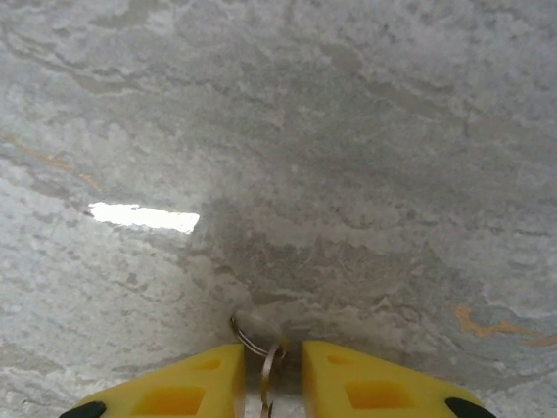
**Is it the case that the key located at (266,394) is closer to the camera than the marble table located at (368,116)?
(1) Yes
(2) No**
(2)

